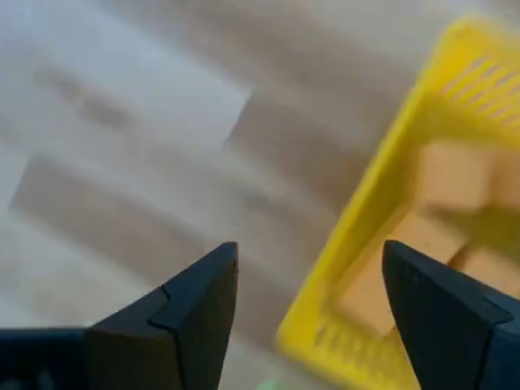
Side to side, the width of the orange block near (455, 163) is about 3.6 cm.
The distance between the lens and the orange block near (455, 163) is 16.6 cm.
